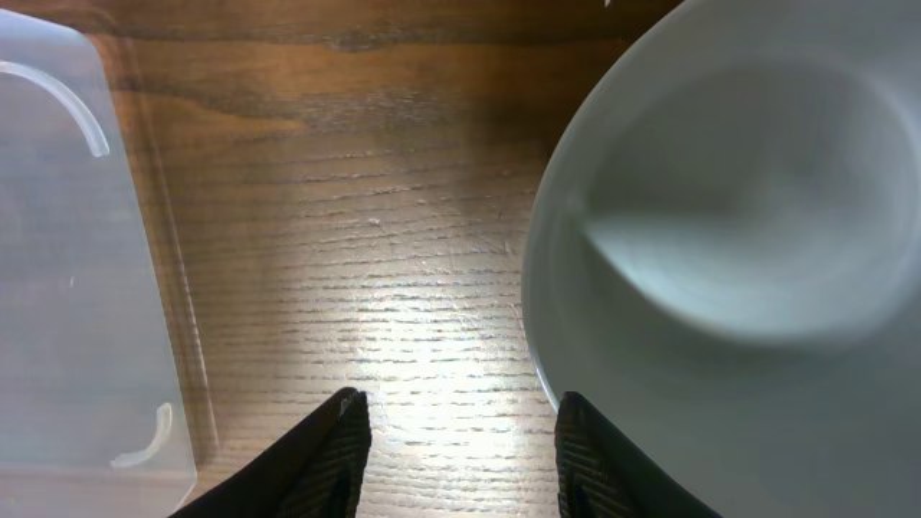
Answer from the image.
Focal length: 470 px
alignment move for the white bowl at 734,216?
3.0 inches right and 1.1 inches up.
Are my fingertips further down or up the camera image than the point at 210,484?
Up.
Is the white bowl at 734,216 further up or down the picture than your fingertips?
Up.
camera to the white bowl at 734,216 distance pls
5.0 inches.
